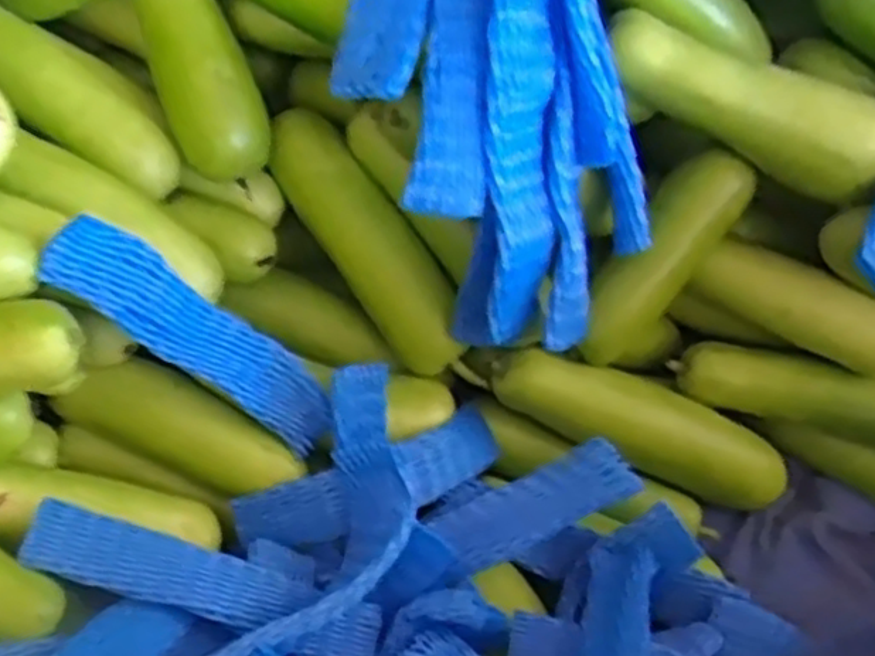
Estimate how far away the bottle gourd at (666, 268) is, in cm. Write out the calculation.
Edges: (735, 156), (581, 352)
True span ≈ 19.1 cm
Apparent span = √((735 − 581)² + (352 − 156)²) = 249 px
Focal length ≈ 890 px
Depth = focal length × true span / apparent span = 890 × 19.1 / 249 = 68.3 cm
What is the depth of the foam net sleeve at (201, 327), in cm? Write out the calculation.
Edges: (52, 238), (332, 425)
True span ≈ 22.9 cm
Apparent span = √((332 − 52)² + (425 − 238)²) = 337 px
Depth = focal length × true span / apparent span = 890 × 22.9 / 337 = 60.5 cm
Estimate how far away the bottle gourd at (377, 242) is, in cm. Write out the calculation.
Edges: (280, 113), (455, 366)
True span ≈ 23.9 cm
Apparent span = √((455 − 280)² + (366 − 113)²) = 308 px
Depth = focal length × true span / apparent span = 890 × 23.9 / 308 = 69.1 cm
